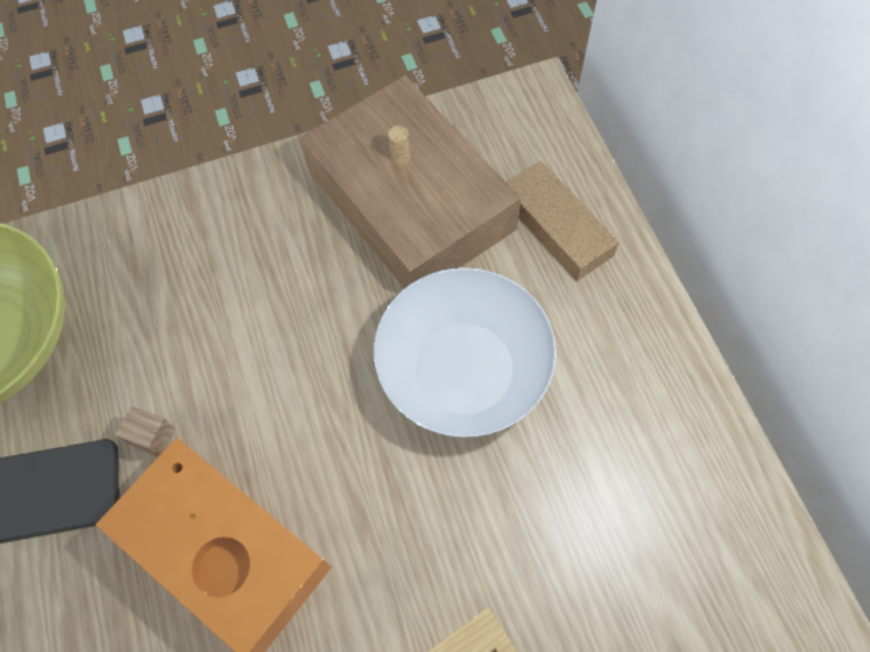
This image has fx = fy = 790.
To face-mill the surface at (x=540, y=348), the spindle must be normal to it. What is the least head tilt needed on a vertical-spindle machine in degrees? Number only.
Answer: 56
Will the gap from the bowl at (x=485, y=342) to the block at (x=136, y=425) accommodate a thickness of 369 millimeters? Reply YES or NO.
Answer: NO.
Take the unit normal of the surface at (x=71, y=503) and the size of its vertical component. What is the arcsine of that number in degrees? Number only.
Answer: 90
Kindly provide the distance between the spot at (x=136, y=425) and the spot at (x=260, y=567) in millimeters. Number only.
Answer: 168
